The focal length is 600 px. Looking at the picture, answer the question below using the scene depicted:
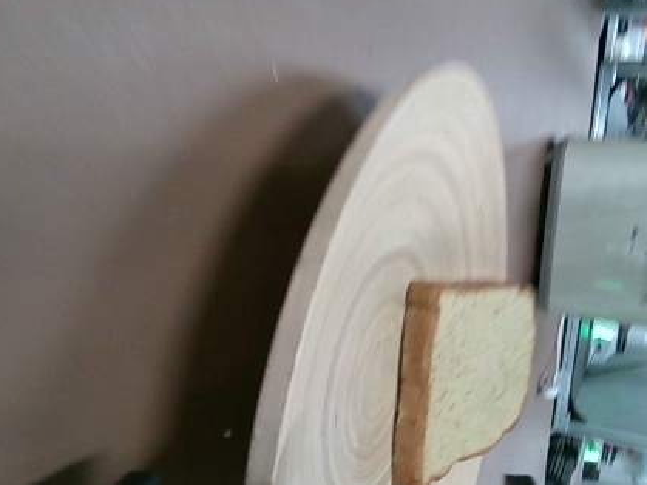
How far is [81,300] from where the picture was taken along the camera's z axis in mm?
141

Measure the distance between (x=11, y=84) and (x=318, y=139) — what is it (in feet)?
0.414

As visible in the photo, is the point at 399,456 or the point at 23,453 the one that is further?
the point at 399,456

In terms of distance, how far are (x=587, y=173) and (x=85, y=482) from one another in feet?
2.492

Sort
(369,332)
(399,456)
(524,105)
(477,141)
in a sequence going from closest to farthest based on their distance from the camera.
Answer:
(369,332) → (399,456) → (477,141) → (524,105)

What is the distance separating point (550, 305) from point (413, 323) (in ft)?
1.884

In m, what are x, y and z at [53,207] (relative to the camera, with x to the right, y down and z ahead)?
(-0.058, -0.007, 0.133)

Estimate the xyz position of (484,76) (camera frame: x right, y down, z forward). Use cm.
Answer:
(12.2, -12.5, 44.7)

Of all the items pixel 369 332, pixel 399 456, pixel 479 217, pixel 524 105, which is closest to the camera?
pixel 369 332

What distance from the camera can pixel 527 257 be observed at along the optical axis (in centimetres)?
74.8

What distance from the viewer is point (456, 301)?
28.9 centimetres

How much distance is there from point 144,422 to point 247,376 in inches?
1.86

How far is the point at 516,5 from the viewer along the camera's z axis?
20.49 inches

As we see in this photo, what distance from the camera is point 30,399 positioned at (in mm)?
132

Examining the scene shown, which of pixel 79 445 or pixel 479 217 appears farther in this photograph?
pixel 479 217

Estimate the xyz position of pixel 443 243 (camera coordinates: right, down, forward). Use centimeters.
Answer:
(6.4, 0.0, 31.4)

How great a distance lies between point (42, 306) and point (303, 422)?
85 mm

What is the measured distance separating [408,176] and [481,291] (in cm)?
9.4

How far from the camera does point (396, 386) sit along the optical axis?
284 mm

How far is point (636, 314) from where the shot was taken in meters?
0.797

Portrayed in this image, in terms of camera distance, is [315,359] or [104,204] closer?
[104,204]

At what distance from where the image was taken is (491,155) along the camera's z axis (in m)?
0.348

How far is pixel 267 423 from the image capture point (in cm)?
15.1
